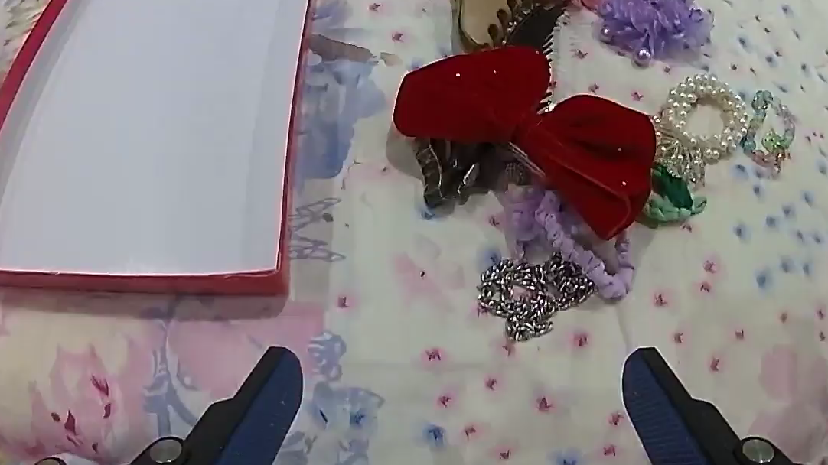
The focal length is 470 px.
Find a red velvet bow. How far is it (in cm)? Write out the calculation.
Position in the image: (591, 147)
Endpoints: (422, 67), (650, 186)
Apparent size = √((650 − 422)² + (186 − 67)²) = 257 px
True size ≈ 12.8 cm
Distance = focal length × true size / apparent size = 470 × 12.8 / 257 = 23.4 cm
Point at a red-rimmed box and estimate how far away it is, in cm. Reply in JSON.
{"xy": [128, 161], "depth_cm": 20.8}
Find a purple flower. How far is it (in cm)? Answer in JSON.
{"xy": [651, 19], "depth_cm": 27.4}
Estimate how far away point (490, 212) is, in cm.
23.6
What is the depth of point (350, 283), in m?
0.204
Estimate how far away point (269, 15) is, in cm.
26.5
